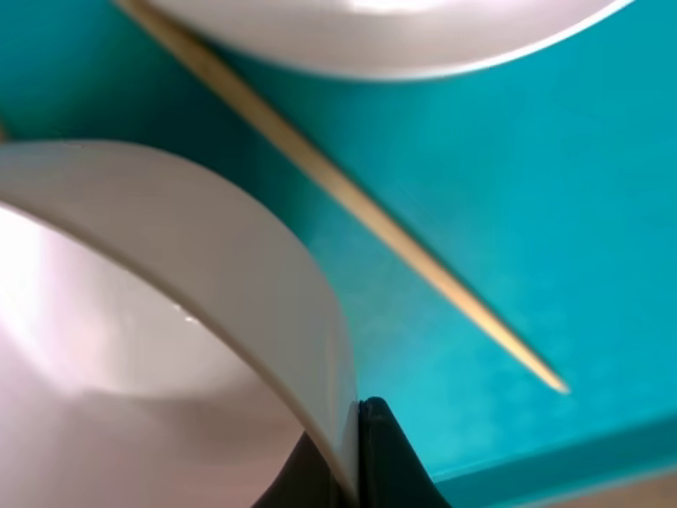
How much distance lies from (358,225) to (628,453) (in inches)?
6.42

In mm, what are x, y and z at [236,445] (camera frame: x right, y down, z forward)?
(-29, 54, 130)

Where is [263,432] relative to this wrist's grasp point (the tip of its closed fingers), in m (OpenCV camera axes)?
(-0.024, 0.016, 0.033)

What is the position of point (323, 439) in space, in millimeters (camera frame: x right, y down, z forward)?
(-2, 27, 67)

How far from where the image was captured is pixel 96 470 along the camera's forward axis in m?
0.126

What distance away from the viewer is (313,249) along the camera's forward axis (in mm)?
138

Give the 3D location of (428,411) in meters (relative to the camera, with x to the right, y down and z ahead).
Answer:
(0.034, 0.060, 0.174)

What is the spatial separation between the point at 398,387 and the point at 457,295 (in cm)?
4.3

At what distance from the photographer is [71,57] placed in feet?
0.362

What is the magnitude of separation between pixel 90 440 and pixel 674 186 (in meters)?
0.185

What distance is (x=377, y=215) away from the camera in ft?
0.428

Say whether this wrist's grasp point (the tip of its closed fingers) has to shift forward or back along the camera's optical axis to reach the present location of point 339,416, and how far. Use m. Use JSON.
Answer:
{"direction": "back", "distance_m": 0.019}

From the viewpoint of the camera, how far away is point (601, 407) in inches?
7.07

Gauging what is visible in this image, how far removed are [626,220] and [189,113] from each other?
13.2 centimetres

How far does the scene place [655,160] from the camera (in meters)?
0.129

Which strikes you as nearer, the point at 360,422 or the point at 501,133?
the point at 360,422

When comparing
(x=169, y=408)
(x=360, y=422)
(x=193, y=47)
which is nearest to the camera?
(x=360, y=422)

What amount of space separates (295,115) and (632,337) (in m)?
0.143

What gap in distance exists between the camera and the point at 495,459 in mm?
191

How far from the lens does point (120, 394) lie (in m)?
0.134

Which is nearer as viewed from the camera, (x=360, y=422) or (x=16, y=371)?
(x=360, y=422)

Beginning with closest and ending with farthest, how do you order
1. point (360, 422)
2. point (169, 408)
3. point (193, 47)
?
point (360, 422) < point (193, 47) < point (169, 408)

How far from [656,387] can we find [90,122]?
0.710ft

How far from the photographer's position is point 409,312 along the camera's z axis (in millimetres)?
150

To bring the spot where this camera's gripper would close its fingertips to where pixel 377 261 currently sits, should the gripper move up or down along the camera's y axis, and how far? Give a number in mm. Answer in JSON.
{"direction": "up", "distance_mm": 32}

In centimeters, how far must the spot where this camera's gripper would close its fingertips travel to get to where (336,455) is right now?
2.9

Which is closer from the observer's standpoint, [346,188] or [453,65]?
[453,65]
